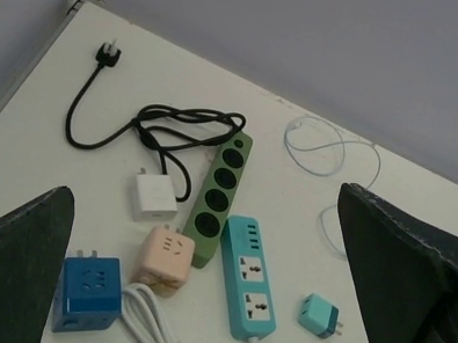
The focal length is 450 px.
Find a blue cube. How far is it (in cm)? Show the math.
Position in the image: (87, 304)
Endpoints: (86, 257), (86, 329)
Apparent size = 329 - 257 = 72 px
Actual size: about 7.5 cm
Depth = focal length * actual size / apparent size = 450 * 7.5 / 72 = 46.9 cm
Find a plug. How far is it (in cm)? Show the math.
Position in the image: (319, 315)
Endpoints: (312, 331), (331, 304)
Apparent size = sqrt((331 - 312)^2 + (331 - 304)^2) = 33 px
Actual size: about 4.5 cm
Depth = focal length * actual size / apparent size = 450 * 4.5 / 33 = 61.4 cm
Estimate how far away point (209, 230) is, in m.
0.608
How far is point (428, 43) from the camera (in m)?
0.844
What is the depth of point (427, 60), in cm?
87.0
